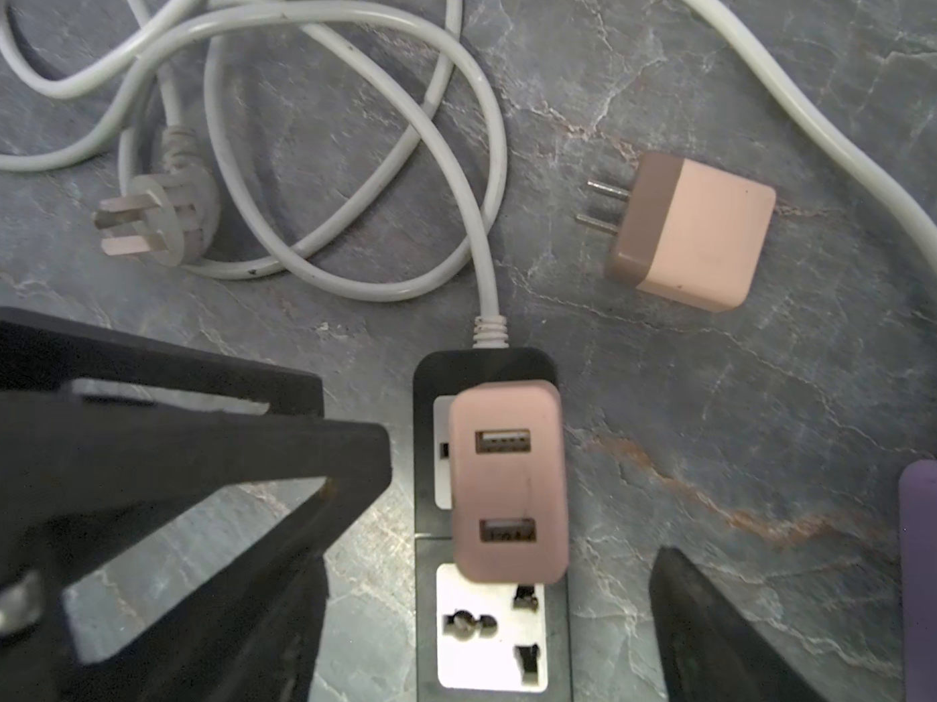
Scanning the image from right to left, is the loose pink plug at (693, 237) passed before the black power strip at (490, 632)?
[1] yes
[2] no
[1] yes

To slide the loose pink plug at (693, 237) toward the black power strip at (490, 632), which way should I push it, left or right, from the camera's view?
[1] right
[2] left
[2] left

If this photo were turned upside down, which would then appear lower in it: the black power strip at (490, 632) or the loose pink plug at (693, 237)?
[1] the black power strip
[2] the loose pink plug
[2] the loose pink plug

